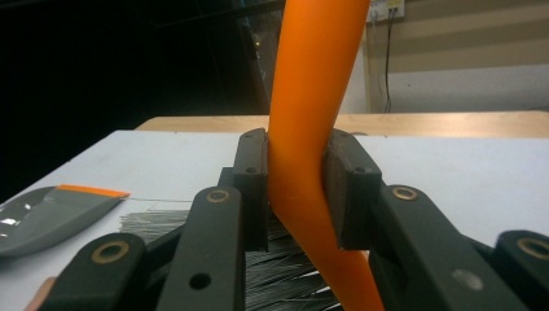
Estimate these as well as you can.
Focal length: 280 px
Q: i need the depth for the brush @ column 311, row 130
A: About 8.8 centimetres
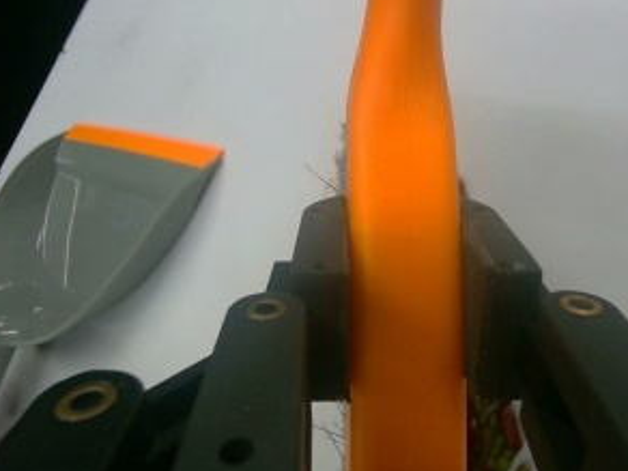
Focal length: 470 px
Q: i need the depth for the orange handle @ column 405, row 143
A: About 7.7 centimetres
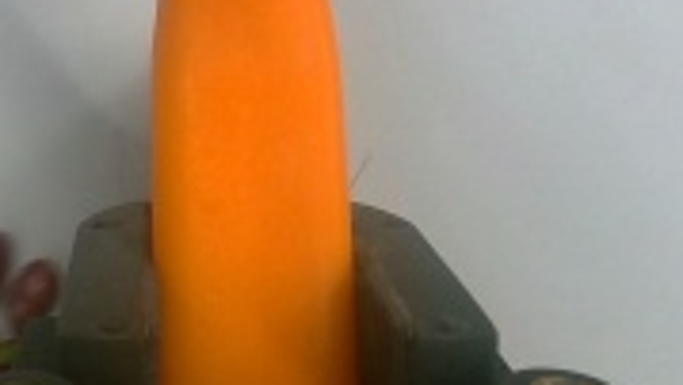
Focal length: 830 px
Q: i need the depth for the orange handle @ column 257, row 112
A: About 8.0 centimetres
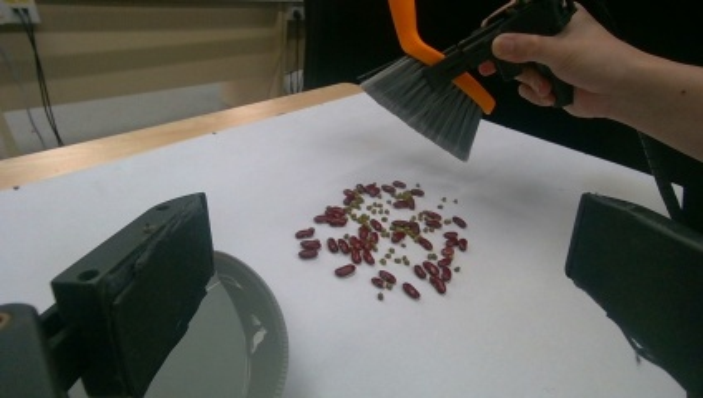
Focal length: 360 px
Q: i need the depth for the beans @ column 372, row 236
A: About 31.8 centimetres
